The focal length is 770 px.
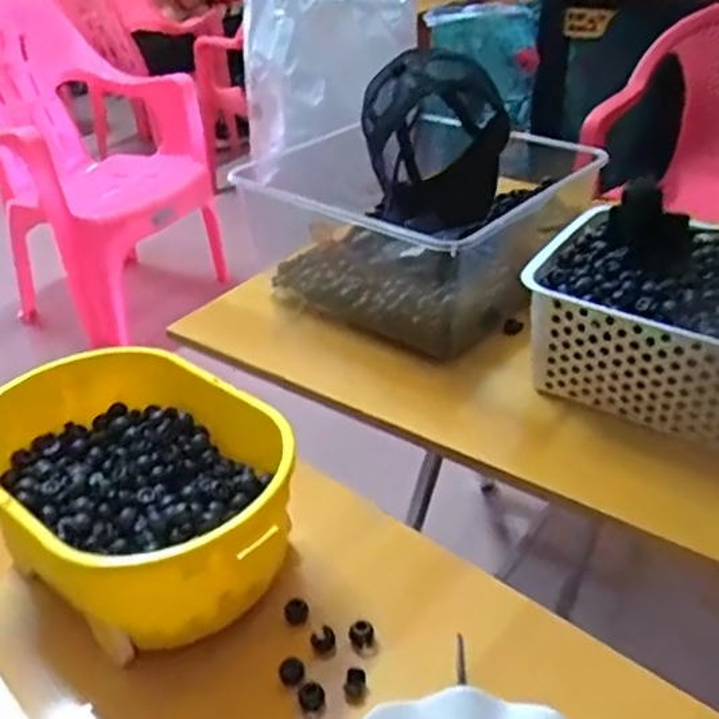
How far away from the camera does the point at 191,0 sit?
259.1cm

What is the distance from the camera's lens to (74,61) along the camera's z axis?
188.2 centimetres

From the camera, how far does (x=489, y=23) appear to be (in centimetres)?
162.7

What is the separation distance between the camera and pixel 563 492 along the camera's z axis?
1.967ft

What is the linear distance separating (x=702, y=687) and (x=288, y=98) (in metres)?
1.361

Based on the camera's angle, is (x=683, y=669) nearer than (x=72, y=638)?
No

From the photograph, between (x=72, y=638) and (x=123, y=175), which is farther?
(x=123, y=175)

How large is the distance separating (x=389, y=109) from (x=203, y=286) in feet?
4.274

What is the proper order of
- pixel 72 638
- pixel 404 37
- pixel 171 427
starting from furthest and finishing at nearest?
pixel 404 37, pixel 171 427, pixel 72 638

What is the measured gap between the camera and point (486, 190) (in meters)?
0.840

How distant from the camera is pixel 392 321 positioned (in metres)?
0.747

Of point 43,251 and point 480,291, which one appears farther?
point 43,251

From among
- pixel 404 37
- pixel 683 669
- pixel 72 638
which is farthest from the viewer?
pixel 404 37

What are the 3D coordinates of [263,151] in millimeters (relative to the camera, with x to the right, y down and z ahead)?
(-212, -457, 1682)

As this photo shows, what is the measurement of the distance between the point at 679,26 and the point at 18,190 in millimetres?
1446

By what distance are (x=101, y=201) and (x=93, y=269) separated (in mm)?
255

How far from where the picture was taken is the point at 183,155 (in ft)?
6.108

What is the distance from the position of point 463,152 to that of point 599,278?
22.8cm

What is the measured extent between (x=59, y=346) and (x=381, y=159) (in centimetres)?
130.7

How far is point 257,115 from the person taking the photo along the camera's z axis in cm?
167.5

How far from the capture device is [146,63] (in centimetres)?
255.1

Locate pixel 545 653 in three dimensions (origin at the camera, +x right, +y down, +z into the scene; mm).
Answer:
(124, 195, 508)

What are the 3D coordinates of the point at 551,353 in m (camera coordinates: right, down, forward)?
(0.168, -0.005, 0.671)
